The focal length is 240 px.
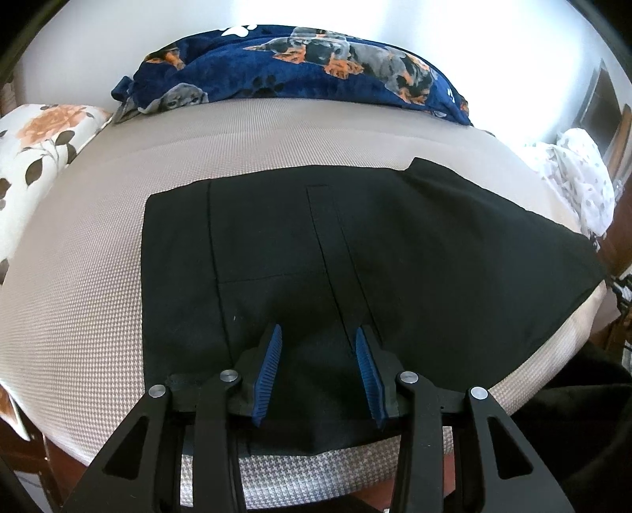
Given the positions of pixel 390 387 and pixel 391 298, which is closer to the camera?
pixel 390 387

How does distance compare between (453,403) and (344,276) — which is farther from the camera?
(344,276)

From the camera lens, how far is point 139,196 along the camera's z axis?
183mm

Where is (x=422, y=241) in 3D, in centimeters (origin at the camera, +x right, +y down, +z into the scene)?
(7.8, -1.9, 16.8)

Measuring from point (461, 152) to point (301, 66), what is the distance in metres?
0.342

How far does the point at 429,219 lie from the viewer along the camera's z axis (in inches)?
7.21

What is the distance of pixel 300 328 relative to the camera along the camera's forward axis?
12.0 centimetres

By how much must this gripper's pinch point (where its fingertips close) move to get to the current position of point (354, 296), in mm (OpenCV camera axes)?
(21, -18, 6)

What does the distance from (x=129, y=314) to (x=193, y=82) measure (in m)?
0.421

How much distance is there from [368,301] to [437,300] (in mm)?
51

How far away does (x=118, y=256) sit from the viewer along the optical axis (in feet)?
0.471

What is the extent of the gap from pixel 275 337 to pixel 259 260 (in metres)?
0.047

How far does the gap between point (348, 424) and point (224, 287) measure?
0.306ft

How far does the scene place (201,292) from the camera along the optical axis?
0.115 metres

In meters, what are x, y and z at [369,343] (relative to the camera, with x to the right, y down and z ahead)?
(0.022, 0.032, 0.096)

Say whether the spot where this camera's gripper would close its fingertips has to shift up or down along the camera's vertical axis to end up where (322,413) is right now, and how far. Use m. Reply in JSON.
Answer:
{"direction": "down", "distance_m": 0.034}

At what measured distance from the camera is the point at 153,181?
198 millimetres

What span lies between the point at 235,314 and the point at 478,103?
981 mm

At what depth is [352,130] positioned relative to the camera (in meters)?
0.317

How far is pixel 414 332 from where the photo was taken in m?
0.131

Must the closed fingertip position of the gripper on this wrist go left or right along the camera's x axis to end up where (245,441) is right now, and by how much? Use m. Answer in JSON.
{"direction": "left", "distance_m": 0.032}

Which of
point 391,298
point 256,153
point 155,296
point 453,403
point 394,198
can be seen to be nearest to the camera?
point 453,403

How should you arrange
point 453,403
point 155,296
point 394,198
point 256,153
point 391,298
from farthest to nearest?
1. point 256,153
2. point 394,198
3. point 391,298
4. point 155,296
5. point 453,403

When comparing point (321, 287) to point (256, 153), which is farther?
point (256, 153)

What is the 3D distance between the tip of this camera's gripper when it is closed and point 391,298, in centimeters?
4.9

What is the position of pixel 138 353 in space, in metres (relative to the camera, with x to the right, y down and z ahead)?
(-0.107, 0.052, 0.110)

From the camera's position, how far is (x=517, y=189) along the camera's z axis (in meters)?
0.346
